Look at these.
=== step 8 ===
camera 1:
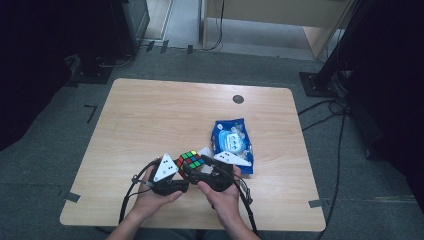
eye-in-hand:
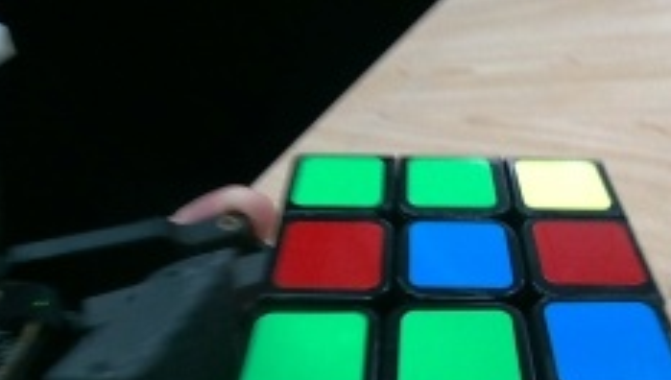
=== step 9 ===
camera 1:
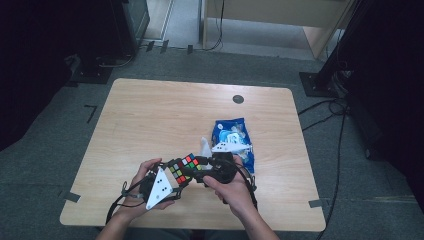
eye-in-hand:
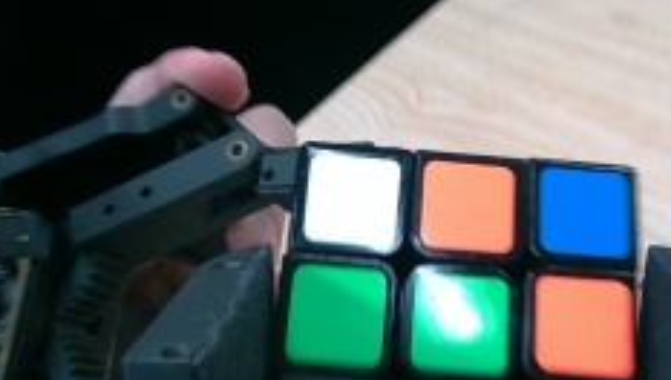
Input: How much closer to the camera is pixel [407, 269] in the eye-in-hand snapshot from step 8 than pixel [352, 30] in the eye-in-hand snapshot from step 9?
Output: 100.4 cm
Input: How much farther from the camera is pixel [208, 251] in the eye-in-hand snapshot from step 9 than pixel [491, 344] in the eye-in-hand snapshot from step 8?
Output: 10.4 cm
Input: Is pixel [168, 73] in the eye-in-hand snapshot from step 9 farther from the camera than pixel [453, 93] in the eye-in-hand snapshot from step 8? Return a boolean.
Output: false
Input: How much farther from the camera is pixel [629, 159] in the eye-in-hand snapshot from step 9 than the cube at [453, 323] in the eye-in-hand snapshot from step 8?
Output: 20.9 cm
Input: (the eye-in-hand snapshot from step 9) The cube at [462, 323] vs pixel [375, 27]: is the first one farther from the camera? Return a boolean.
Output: false
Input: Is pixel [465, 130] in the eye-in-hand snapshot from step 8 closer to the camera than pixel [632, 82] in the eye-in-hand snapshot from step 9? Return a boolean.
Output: false
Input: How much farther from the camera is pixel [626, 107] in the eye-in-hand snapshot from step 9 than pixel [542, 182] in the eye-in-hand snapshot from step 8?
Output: 21.5 cm
